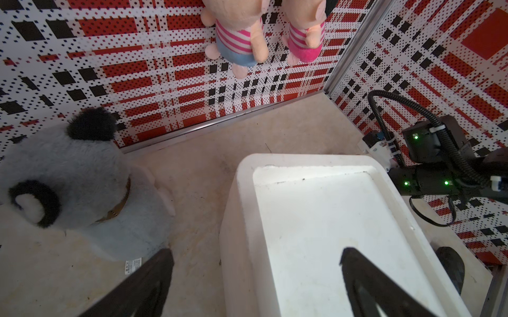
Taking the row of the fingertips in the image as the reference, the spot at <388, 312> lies below it.
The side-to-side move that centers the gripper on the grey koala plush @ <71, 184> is 19.1 cm to the left.
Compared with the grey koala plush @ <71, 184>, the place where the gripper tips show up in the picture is lower.
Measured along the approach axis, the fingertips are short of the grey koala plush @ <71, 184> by 9.0 cm.
